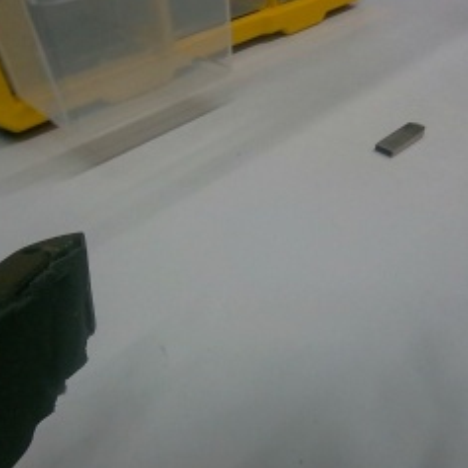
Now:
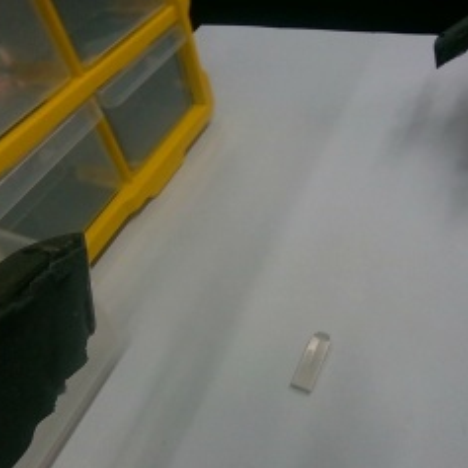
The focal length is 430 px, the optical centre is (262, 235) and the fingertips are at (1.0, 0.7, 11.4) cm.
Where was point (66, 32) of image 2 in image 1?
out of view
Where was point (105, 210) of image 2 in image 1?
[248, 15]
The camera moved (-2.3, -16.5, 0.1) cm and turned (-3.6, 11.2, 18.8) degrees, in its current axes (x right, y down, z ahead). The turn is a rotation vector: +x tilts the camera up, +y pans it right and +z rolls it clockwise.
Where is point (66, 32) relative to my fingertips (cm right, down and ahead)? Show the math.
Match in image 1: out of view, so can't triangulate
Depth by eye ≈ 27.5 cm
Right of the camera ≈ -12.7 cm
Down from the camera ≈ -13.1 cm
From the fingertips = (right, down, depth) − fingertips = (-12.7, -13.1, 27.5) − (1.0, 0.7, 11.4) = (-13.7, -13.8, 16.1) cm
Would closing now pinch that exact spot? no
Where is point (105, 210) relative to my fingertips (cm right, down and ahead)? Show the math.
Match in image 1: (248, 15)
Lens distortion: small
Corrected for the turn = (248, 15) rotated by (3.6, -11.2, -18.8) degrees = (80, 2)
Disparity in y = 2 − 210 = -208 px
Pixels from centre = 2 − 235 = -233 px
Depth = (focal length × move down − pixels from centre × move ahead) ÷ disparity = (430 × (-16.5) − (-233) × 0.1) ÷ (-208) = (-7095 − (-23.3)) ÷ (-208) = -7071.7 ÷ (-208) = 34.0 cm
Right of the camera = (x − centre x) × depth ÷ focal length = (105 − 262) × 34.0 ÷ 430 = -12.4 cm
Down from the camera = (y − centre y) × depth ÷ focal length = (210 − 235) × 34.0 ÷ 430 = -2.0 cm
From the fingertips = (right, down, depth) − fingertips = (-12.4, -2.0, 34.0) − (1.0, 0.7, 11.4) = (-13.4, -2.7, 22.6) cm
Would closing now pinch that exact spot? no
